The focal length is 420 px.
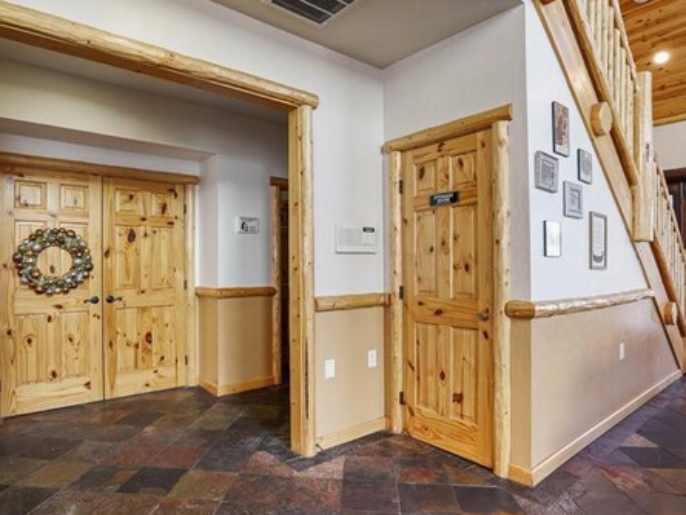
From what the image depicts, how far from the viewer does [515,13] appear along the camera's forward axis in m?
2.45

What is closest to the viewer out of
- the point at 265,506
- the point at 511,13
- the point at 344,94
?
the point at 265,506

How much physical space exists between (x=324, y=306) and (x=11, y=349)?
2.72 meters

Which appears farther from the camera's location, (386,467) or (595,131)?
(595,131)

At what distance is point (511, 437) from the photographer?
2423 millimetres

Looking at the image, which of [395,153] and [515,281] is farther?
[395,153]

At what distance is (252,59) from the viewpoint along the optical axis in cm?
252

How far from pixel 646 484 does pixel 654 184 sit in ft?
8.71

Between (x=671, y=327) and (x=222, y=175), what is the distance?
184 inches

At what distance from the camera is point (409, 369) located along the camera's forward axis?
302 centimetres

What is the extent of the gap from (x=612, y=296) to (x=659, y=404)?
1326 mm

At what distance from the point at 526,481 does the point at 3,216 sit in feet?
13.9

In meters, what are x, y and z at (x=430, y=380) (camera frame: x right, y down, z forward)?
(0.59, 0.84, 2.89)

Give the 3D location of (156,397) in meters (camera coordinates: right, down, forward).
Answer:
(-1.76, 1.31, 3.87)

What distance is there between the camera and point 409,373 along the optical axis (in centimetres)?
302

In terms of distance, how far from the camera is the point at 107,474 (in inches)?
93.9

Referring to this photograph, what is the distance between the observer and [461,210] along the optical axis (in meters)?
2.72

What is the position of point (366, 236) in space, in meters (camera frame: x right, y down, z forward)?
(0.16, -0.15, 3.04)

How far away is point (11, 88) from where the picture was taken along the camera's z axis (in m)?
3.03

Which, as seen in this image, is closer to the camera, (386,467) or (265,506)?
(265,506)

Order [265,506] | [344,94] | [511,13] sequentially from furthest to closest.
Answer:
[344,94] > [511,13] > [265,506]

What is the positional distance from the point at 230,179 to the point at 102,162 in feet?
3.73

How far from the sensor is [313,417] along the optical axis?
270cm
